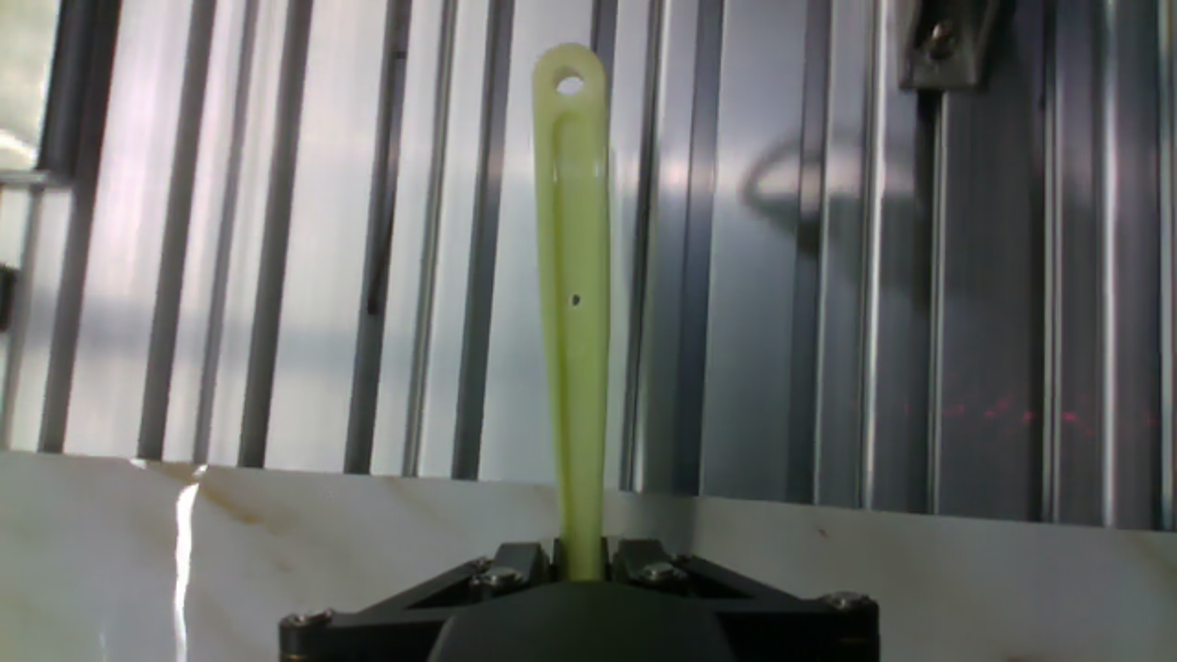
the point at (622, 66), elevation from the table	0cm
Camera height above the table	30cm
